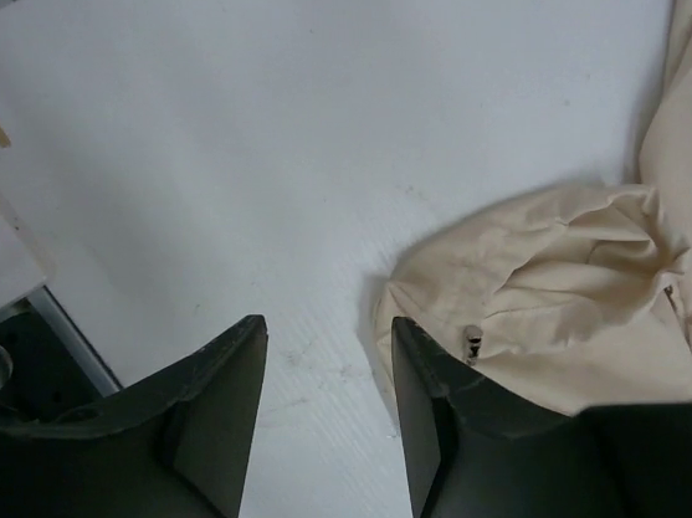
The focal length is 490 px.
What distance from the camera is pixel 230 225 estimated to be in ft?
0.933

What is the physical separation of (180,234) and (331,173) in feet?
0.309

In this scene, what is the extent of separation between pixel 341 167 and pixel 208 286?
0.106 metres

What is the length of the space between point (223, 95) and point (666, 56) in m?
0.298

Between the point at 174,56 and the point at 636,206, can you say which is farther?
the point at 636,206

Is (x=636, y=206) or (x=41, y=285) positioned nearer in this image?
(x=41, y=285)

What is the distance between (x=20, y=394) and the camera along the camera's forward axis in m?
0.263

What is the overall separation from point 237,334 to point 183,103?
19.7 centimetres

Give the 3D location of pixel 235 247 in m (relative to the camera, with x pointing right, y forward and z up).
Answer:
(-0.065, 0.286, 0.006)

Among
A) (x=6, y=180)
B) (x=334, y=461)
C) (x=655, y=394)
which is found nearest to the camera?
(x=6, y=180)

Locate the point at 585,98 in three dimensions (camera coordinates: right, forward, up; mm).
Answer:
(159, 321, 106)

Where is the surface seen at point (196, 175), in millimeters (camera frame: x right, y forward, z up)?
(-85, 280, 47)

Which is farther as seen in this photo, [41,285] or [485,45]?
[485,45]

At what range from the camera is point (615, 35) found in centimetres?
32.2

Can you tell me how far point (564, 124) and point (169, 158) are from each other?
25.0 centimetres

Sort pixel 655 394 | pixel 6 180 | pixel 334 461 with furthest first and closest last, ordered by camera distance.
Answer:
pixel 655 394 → pixel 334 461 → pixel 6 180

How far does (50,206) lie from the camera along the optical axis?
267 millimetres

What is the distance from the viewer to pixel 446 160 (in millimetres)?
306

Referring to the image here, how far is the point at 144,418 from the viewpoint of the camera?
0.234 feet

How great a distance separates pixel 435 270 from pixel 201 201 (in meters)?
0.146

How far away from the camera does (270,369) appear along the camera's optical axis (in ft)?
0.961

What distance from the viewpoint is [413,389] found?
0.352 ft

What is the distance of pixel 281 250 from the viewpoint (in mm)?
290
